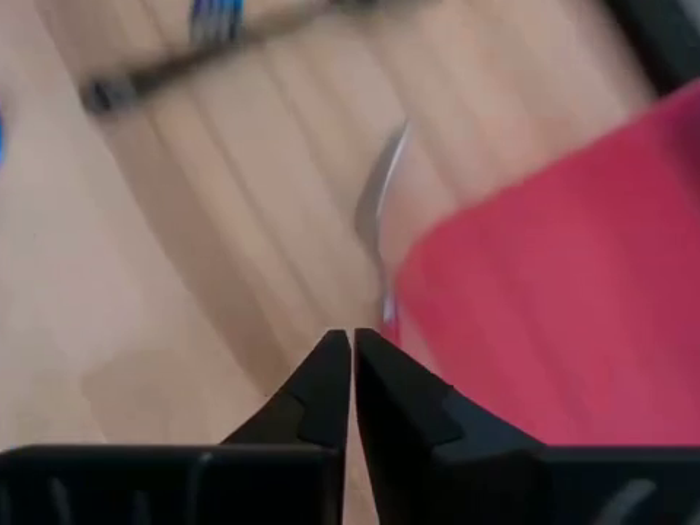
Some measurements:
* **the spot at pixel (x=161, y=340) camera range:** 218mm.
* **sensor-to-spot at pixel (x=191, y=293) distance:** 223mm.
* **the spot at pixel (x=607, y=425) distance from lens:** 250mm.
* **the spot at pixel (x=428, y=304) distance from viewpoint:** 241mm.
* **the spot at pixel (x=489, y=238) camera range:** 250mm.
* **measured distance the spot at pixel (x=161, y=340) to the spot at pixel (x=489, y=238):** 171mm.
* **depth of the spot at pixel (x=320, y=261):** 235mm.
